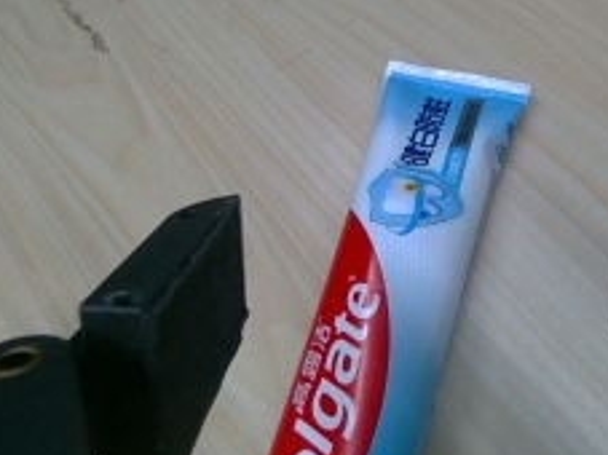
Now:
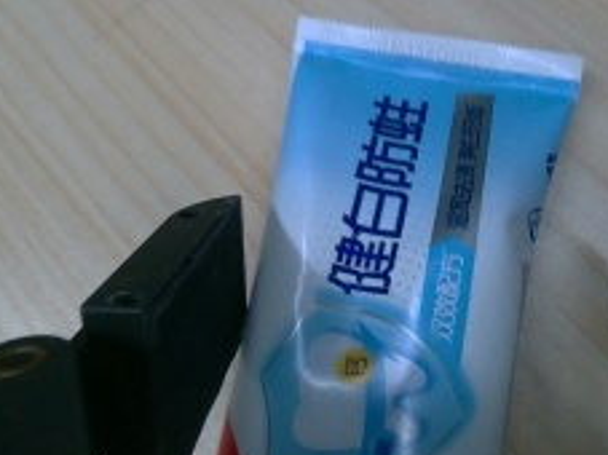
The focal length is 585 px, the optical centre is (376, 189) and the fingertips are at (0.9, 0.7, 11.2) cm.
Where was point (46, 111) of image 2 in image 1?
[249, 101]
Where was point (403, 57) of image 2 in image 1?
[440, 80]
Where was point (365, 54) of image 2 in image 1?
[421, 78]
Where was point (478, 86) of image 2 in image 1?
[476, 95]
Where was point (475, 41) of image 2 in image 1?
[476, 75]
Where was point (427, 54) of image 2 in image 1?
[452, 80]
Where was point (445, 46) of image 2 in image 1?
[462, 77]
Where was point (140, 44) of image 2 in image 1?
[300, 73]
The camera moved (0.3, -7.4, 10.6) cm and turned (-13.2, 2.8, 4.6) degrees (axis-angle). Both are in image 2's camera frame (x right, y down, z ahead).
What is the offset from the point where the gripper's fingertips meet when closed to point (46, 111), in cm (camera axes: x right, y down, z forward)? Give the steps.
Match in image 1: (249, 101)
Lens distortion: small
Without the rotation = (249, 101) rotated by (13.2, -2.8, -4.6) degrees = (197, -34)
Shift in x = 197 - 46 = 151 px
Pixels from centre = 197 - 376 = -179 px
Depth = (focal length * move right - pixels from centre * move ahead) / shift = (585 * 0.3 - (-179) * 10.6) / 151 = (175.5 - (-1897.4)) / 151 = 2072.9 / 151 = 13.7 cm
Right of the camera = (x - centre x) * depth / focal length = (46 - 376) * 13.7 / 585 = -7.7 cm
Down from the camera = (y - centre y) * depth / focal length = (111 - 189) * 13.7 / 585 = -1.8 cm
From the fingertips = (right, down, depth) - fingertips = (-7.7, -1.8, 13.7) - (0.9, 0.7, 11.2) = (-8.6, -2.5, 2.5) cm
Is that point where the fingertips would close? no
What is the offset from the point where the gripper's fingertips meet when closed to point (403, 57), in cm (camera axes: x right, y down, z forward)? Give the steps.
Match in image 1: (440, 80)
Lens distortion: small
Without the rotation = (440, 80) rotated by (13.2, -2.8, -4.6) degrees = (400, -72)
Shift in y = -72 - 57 = -129 px
Pixels from centre = -72 - 189 = -261 px
Depth = (focal length * move down - pixels from centre * move ahead) / shift = (585 * (-7.4) - (-261) * 10.6) / (-129) = (-4329 - (-2766.6)) / (-129) = -1562.4 / (-129) = 12.1 cm
Right of the camera = (x - centre x) * depth / focal length = (403 - 376) * 12.1 / 585 = 0.6 cm
Down from the camera = (y - centre y) * depth / focal length = (57 - 189) * 12.1 / 585 = -2.7 cm
From the fingertips = (right, down, depth) - fingertips = (0.6, -2.7, 12.1) - (0.9, 0.7, 11.2) = (-0.3, -3.4, 0.9) cm
Is that point where the fingertips would close? no
